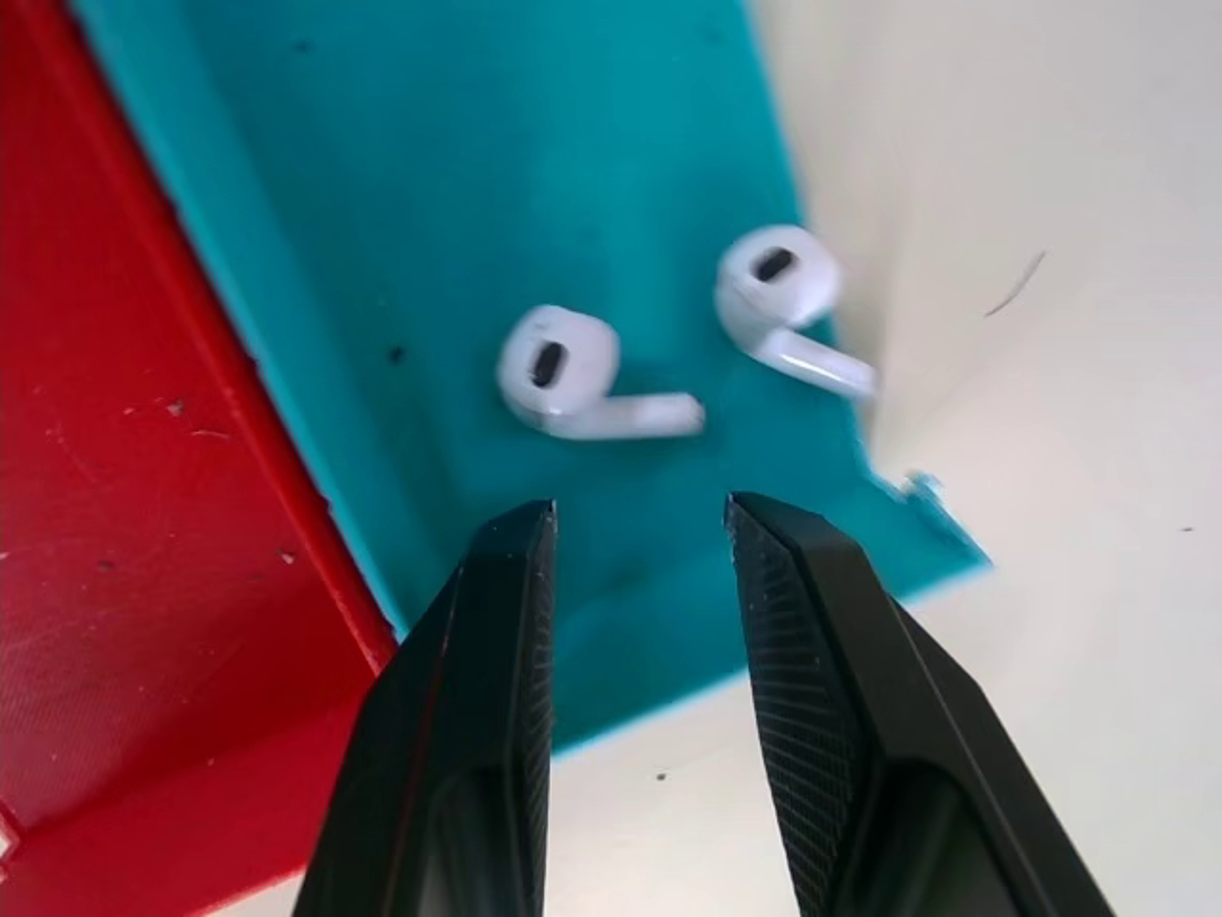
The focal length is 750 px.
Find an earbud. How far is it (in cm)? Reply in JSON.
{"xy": [778, 277], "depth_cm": 11.6}
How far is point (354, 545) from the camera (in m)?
0.097
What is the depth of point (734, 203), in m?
0.124
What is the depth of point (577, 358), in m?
0.114
